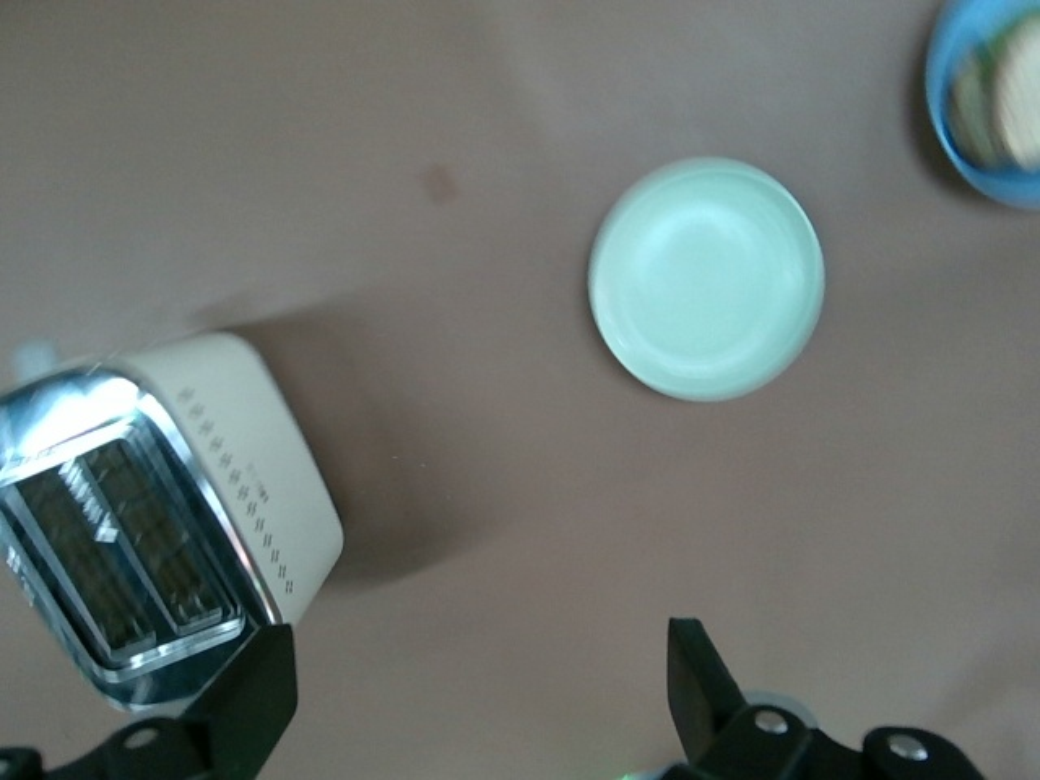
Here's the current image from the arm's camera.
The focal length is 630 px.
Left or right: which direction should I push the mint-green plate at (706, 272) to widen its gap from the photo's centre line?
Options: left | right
right
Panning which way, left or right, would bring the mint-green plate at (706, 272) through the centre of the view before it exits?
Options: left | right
right
